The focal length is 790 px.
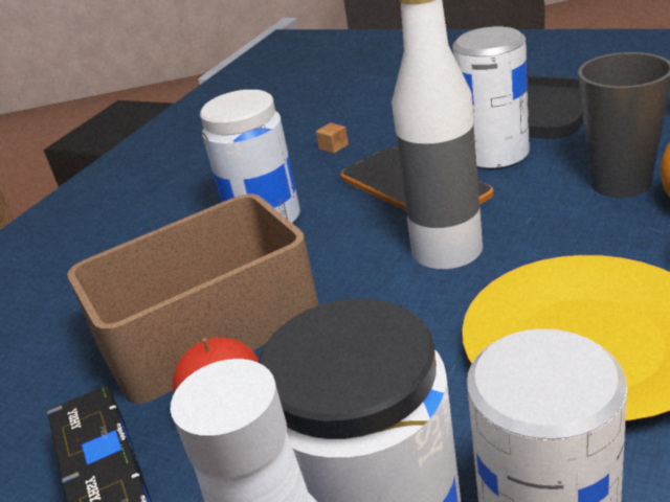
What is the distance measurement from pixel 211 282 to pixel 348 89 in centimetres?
50.6

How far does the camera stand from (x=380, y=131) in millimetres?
885

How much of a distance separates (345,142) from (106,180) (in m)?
0.275

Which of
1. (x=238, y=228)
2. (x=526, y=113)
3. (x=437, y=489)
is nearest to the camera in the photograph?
(x=437, y=489)

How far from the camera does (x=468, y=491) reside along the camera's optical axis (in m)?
0.464

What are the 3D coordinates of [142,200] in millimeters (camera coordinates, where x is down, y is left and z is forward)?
(-54, 204, 840)

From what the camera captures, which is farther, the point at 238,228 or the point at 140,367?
the point at 238,228

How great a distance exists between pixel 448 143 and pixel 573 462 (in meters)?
0.289

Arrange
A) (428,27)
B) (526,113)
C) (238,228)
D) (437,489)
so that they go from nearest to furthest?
1. (437,489)
2. (428,27)
3. (238,228)
4. (526,113)

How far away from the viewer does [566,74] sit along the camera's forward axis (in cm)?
92.9

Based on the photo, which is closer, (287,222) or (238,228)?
(287,222)

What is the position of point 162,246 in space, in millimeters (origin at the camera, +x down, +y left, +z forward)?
(-4, 139, 640)

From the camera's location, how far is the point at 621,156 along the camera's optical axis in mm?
668

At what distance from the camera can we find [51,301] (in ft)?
2.316

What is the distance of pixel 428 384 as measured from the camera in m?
0.341

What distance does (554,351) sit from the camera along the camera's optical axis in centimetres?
39.0

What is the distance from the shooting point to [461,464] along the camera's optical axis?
18.92 inches

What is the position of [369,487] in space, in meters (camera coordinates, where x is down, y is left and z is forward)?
(0.102, -0.015, 0.341)

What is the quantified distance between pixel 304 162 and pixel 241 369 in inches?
24.94

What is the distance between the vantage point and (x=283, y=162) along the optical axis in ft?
2.333

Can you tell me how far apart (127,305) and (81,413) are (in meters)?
0.139

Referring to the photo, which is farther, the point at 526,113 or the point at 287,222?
the point at 526,113

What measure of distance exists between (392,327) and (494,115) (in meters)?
0.423
